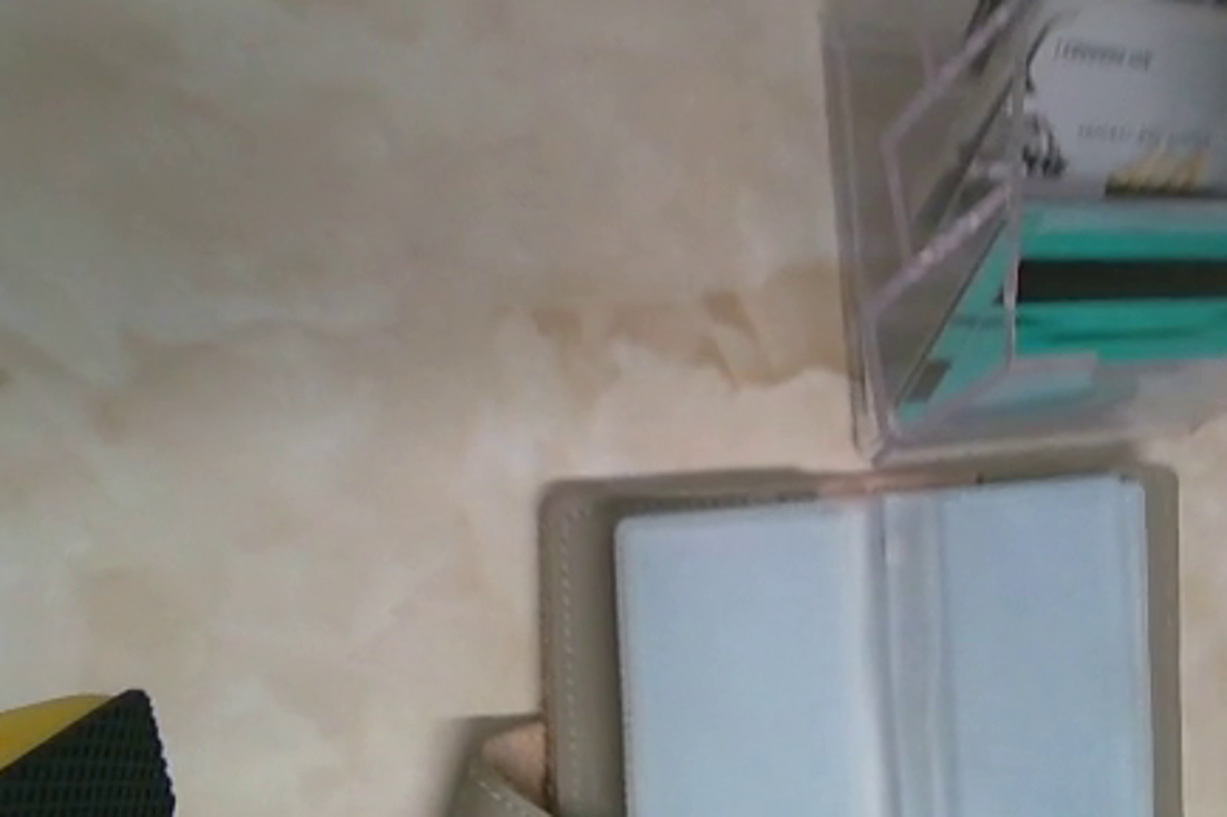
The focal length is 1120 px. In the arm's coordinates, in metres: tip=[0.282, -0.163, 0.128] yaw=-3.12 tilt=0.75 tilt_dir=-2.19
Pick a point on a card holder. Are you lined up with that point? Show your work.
Card holder: at (875, 716)
Spot straight below the gripper: (390, 622)
Error right in the picture: about 0.096 m
Error up in the picture: about -0.022 m
Picture right, in the arm's axes = (cos(yaw), sin(yaw)) = (cos(-3.12), sin(-3.12)) = (-1.000, -0.022)
Picture up, in the arm's axes = (-sin(yaw), cos(yaw)) = (0.022, -1.000)
Move = error right * picture right + error up * picture up = 0.096 * (-1.000, -0.022) + (-0.022) * (0.022, -1.000) = (-0.096, 0.020) m
New position = tip + move = (0.282, -0.163) + (-0.096, 0.020) = (0.186, -0.143) m
Distance to move = sqrt((-0.096)^2 + 0.020^2) = 0.098 m
Lined up (within 0.02 m)? 0.098 >= 0.02, so no
